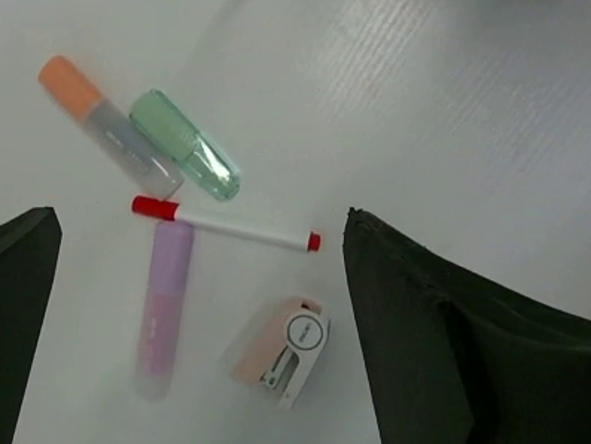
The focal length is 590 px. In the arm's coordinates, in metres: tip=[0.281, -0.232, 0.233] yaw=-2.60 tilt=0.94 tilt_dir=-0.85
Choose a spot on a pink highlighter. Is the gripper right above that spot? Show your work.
Pink highlighter: pixel (174, 236)
Where the gripper would land: (294, 192)
Offset right in the image ≈ -0.076 m
Offset up in the image ≈ -0.028 m
Image right, in the arm's axes = (cos(yaw), sin(yaw)) = (cos(-2.60), sin(-2.60)) = (-0.857, -0.516)
Image up, in the arm's axes = (-sin(yaw), cos(yaw)) = (0.516, -0.857)
Move = offset right × image right + offset up × image up = -0.076 × (-0.857, -0.516) + (-0.028) × (0.516, -0.857) = (0.051, 0.063) m
Target = tip + move = (0.281, -0.232) + (0.051, 0.063) = (0.332, -0.169) m
Length of the move = √(0.051² + 0.063²) = 0.081 m
Lined up (within 0.02 m)? 0.081 ≥ 0.02, so no
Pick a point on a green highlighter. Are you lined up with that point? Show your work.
Green highlighter: pixel (161, 121)
Where the gripper would land: (294, 192)
Offset right in the image ≈ -0.081 m
Offset up in the image ≈ 0.045 m
Image right, in the arm's axes = (cos(yaw), sin(yaw)) = (cos(-2.60), sin(-2.60)) = (-0.857, -0.516)
Image up, in the arm's axes = (-sin(yaw), cos(yaw)) = (0.516, -0.857)
Move = offset right × image right + offset up × image up = -0.081 × (-0.857, -0.516) + 0.045 × (0.516, -0.857) = (0.093, 0.003) m
Target = tip + move = (0.281, -0.232) + (0.093, 0.003) = (0.374, -0.229) m
Length of the move = √(0.093² + 0.003²) = 0.093 m
Lined up (within 0.02 m)? 0.093 ≥ 0.02, so no
